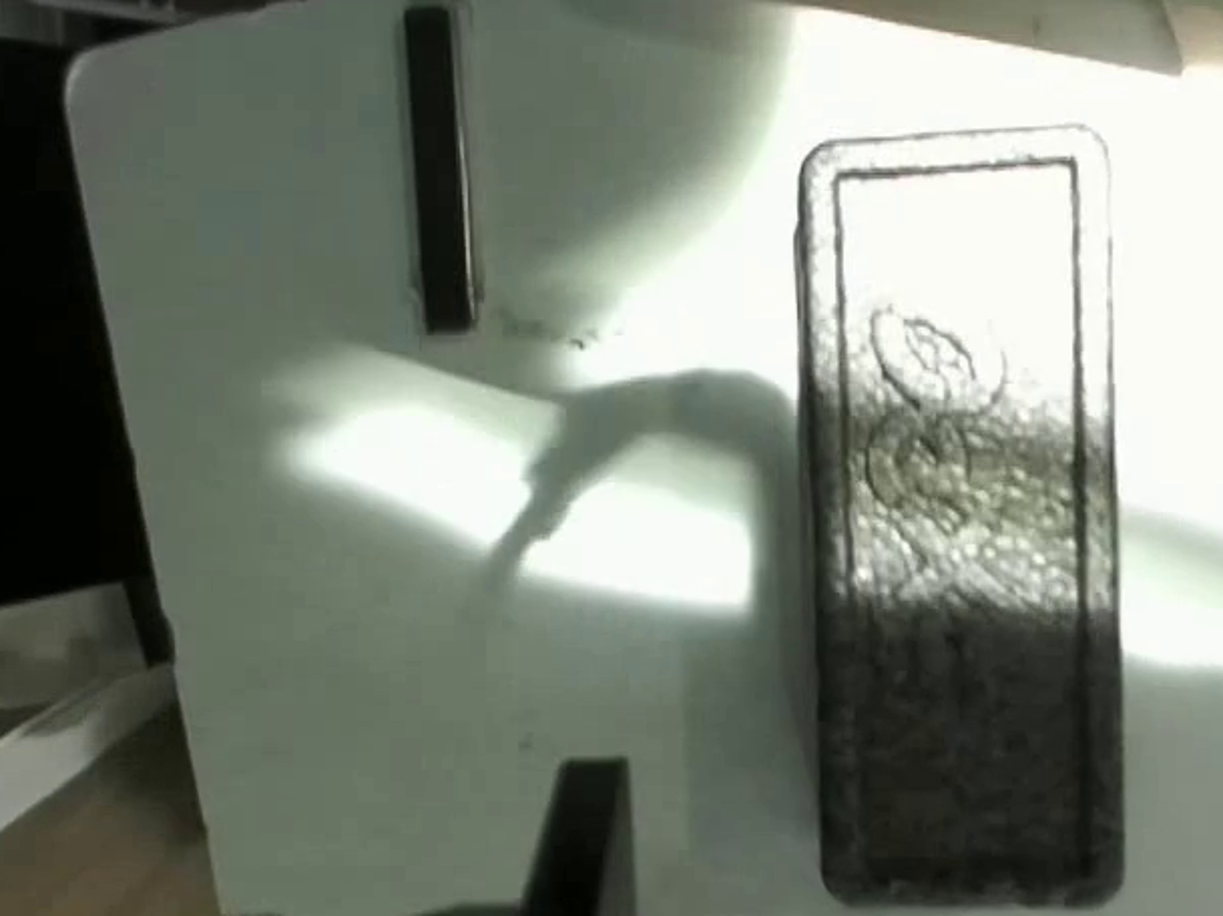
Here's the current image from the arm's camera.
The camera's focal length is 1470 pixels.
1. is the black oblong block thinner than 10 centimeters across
Yep.
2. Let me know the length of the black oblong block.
My estimate is 13.1 centimeters.
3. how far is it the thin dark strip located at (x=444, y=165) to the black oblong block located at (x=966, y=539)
Around 12.1 centimeters, point to point.
